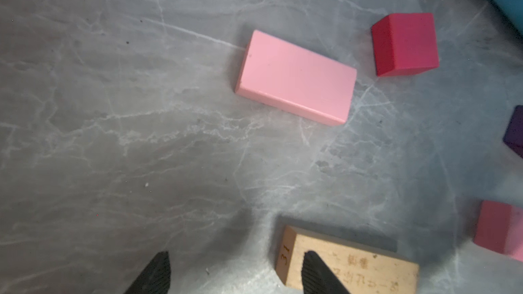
### Is the tan slab less than 10 cm away from the gripper tips or not?
(1) Yes
(2) No
(1) Yes

### The pale pink brick sideways from the fingers: how far?
(1) right by 3.2 cm
(2) left by 3.2 cm
(1) right by 3.2 cm

### Follow the gripper's pointing line: does it get within 4.9 cm of the magenta cube?
(1) Yes
(2) No
(2) No

### fingertips to the magenta cube, forward component along the tool axis only?
(1) 4.7 cm
(2) 7.5 cm
(2) 7.5 cm

### The pale pink brick: does the gripper go up or down in its camera picture to point straight at it?
(1) up
(2) down
(1) up

